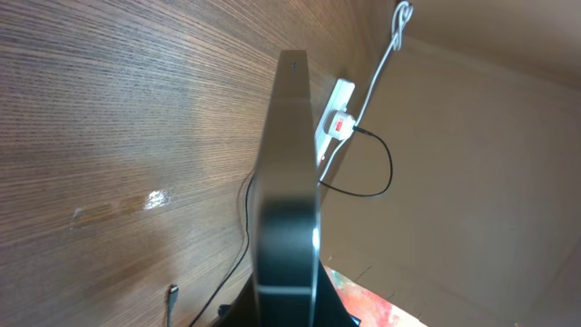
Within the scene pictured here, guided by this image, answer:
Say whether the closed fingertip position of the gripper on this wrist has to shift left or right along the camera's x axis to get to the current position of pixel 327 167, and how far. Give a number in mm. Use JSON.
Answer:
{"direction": "right", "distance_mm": 101}

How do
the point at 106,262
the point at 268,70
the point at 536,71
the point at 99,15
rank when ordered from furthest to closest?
the point at 536,71
the point at 268,70
the point at 106,262
the point at 99,15

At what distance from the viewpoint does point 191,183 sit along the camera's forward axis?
0.289 metres

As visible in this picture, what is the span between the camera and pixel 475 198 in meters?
0.847

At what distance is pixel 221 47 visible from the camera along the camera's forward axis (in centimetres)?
24.1

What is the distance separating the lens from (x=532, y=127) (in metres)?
0.780

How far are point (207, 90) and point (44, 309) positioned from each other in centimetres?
19.9

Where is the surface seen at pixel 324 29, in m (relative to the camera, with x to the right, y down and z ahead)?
(0.045, -0.182, 0.396)

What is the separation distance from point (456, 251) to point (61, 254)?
966 millimetres

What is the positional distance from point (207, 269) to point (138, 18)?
1.136ft

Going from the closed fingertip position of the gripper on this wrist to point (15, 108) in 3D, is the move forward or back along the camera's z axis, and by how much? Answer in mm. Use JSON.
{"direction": "forward", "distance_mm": 44}

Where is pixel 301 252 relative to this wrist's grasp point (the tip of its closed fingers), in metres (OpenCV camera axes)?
(0.003, -0.017, -0.040)

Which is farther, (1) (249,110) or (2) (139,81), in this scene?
(1) (249,110)

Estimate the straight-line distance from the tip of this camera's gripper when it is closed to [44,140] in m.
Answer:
0.151

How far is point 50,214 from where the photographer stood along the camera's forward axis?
0.177 meters

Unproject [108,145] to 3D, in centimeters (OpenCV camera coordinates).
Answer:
(-11.9, -1.2, 19.1)

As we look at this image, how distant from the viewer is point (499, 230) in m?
0.832

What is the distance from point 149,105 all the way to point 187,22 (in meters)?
0.063

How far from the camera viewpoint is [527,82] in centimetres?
77.2

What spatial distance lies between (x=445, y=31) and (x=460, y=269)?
2.235ft

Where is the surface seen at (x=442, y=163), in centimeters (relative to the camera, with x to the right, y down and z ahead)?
(44.9, -0.2, 86.9)

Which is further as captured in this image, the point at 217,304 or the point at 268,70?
the point at 268,70

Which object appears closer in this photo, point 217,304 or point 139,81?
point 217,304

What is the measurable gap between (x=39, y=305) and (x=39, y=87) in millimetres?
154

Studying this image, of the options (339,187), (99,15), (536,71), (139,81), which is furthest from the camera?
(339,187)

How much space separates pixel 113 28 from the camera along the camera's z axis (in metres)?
0.160

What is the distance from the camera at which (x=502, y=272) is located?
0.840m
